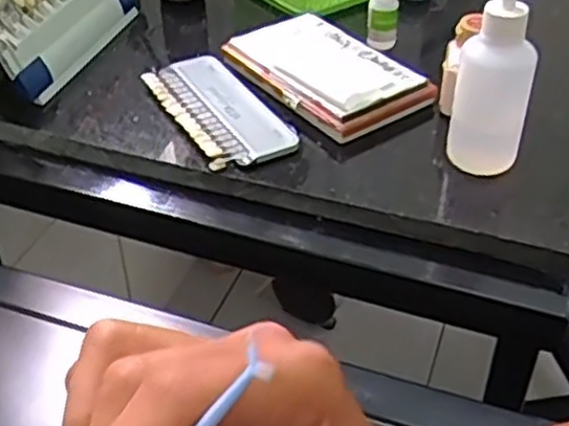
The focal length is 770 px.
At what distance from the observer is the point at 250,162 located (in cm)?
52.6

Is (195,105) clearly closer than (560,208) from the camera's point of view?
No

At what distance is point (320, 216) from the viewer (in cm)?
51.4

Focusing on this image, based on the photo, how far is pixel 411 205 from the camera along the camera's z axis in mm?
504

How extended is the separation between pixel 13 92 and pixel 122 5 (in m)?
0.156

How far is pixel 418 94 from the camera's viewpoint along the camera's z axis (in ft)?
1.885

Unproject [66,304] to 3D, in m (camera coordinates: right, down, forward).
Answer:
(-0.148, 0.061, 0.525)

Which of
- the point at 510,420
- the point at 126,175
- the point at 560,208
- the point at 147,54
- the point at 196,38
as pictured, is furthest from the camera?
the point at 147,54

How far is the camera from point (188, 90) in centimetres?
59.8

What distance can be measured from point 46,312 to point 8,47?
201 millimetres

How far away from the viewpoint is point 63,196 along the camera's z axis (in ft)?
1.792

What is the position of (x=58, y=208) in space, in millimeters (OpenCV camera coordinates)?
(-163, -3, 553)

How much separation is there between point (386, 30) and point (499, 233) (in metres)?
0.244

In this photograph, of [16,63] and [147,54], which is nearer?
[16,63]

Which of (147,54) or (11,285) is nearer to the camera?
(11,285)

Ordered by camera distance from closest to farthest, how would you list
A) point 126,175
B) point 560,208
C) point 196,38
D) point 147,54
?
point 560,208, point 126,175, point 196,38, point 147,54

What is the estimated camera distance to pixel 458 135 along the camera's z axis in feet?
1.657

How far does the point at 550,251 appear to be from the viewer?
1.528ft

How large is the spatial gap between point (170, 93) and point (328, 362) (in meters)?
0.389

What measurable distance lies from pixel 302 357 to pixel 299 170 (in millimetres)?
295

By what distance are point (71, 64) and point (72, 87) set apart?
0.067 feet

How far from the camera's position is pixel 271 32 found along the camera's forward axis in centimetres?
61.9

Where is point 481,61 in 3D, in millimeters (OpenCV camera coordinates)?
(121, -93, 465)
